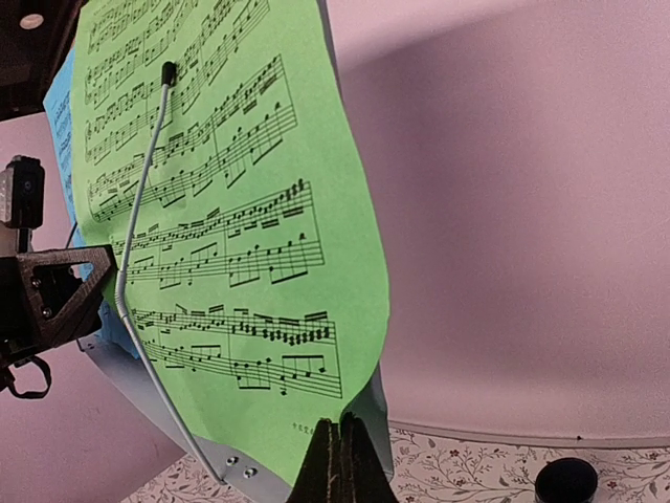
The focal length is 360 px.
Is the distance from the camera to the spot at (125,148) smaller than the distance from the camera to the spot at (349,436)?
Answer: nope
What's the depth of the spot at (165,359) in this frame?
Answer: 6.5 inches
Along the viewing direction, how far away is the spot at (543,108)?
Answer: 15.4 inches
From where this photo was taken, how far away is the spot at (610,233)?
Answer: 15.2 inches
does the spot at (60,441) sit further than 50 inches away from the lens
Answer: nope
